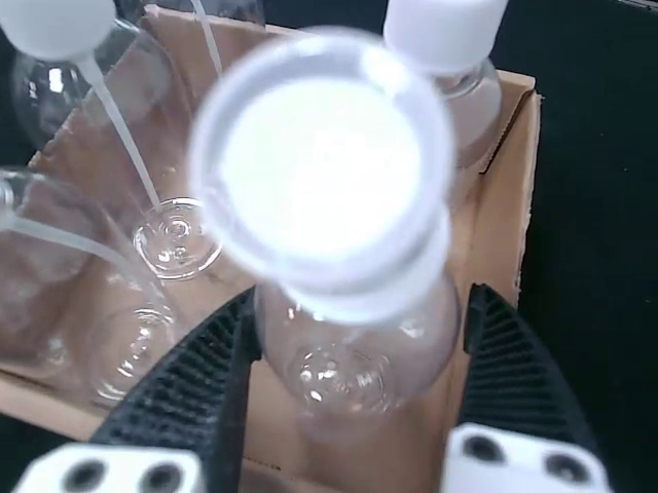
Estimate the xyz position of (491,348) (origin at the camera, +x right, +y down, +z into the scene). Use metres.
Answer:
(0.036, 0.023, 0.100)

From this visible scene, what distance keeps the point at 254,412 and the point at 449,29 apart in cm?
13.6

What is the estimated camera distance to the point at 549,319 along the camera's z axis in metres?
0.179

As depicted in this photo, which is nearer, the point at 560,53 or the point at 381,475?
the point at 381,475

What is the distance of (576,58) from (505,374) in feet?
0.705

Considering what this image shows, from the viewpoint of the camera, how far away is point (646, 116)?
8.82 inches

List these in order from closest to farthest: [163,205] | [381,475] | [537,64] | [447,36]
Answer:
[447,36], [381,475], [163,205], [537,64]

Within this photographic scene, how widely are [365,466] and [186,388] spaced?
95 millimetres

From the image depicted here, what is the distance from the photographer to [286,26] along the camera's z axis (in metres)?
0.259

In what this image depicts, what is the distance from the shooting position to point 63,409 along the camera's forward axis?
0.379 ft

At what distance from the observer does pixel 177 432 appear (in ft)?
0.257

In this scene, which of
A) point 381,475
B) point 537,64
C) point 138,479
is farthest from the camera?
point 537,64

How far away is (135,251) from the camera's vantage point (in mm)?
193

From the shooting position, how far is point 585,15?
25.6cm

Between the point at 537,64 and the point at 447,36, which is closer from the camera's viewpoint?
the point at 447,36

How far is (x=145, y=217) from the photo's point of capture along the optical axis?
0.199 meters

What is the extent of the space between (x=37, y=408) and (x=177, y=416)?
0.058 meters

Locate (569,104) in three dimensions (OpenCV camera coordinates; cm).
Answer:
(12.0, -6.7, 22.9)

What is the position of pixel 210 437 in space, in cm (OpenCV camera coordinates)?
(-1.9, 3.2, 7.7)

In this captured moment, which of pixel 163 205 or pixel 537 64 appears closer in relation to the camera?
pixel 163 205

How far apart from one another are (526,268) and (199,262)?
13.2 cm

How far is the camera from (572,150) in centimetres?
21.6
